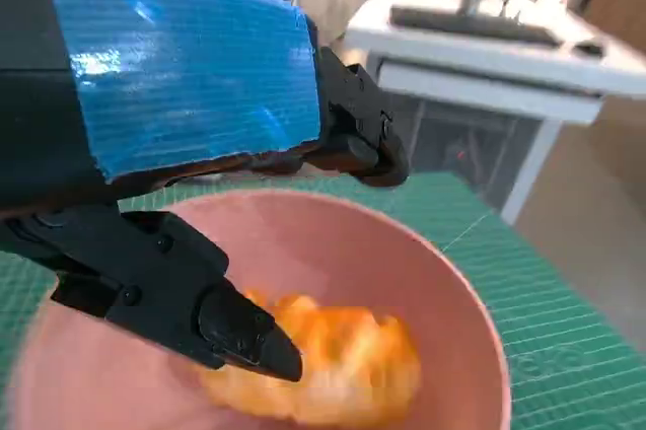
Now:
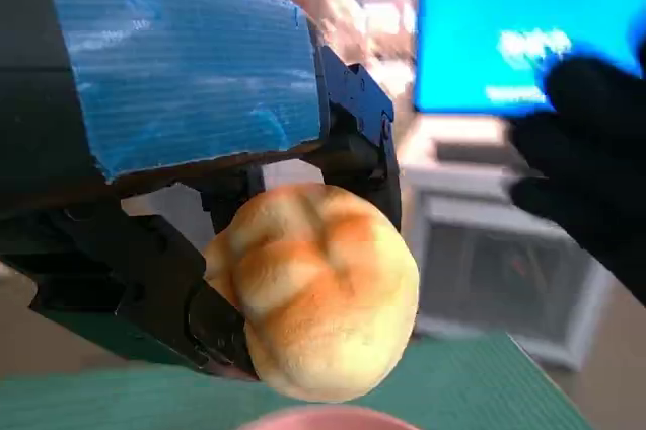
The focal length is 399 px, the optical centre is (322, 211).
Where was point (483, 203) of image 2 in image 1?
[441, 75]
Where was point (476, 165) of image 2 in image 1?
[438, 33]
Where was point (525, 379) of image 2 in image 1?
[471, 211]
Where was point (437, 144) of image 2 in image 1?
[399, 11]
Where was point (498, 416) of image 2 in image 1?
[444, 237]
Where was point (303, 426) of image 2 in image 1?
[249, 212]
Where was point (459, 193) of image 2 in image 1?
[418, 63]
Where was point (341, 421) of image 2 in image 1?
[290, 209]
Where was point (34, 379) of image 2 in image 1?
out of view
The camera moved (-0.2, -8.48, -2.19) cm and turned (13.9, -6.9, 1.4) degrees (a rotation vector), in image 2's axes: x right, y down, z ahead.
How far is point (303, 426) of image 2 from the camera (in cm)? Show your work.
In image 1: (249, 212)
Lens distortion: small
With the camera's turn undone = (249, 212) rotated by (-13.9, 6.9, -1.4) degrees = (298, 311)
Disparity in y = 311 - 426 = -115 px
Pixels from centre = 311 - 211 = 100 px
Depth = (focal length · move down - pixels from centre · move ahead) / disparity = (399 · (-8.48) - 100 · (-2.19)) / (-115) = (-3383.52 - (-219)) / (-115) = -3164.52 / (-115) = 27.5 cm
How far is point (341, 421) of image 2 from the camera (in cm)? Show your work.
In image 1: (290, 209)
Lens distortion: small
With the camera's turn undone = (290, 209) rotated by (-13.9, 6.9, -1.4) degrees = (339, 308)
Disparity in y = 308 - 421 = -113 px
Pixels from centre = 308 - 211 = 97 px
Depth = (focal length · move down - pixels from centre · move ahead) / disparity = (399 · (-8.48) - 97 · (-2.19)) / (-113) = (-3383.52 - (-212.43)) / (-113) = -3171.09 / (-113) = 28.1 cm
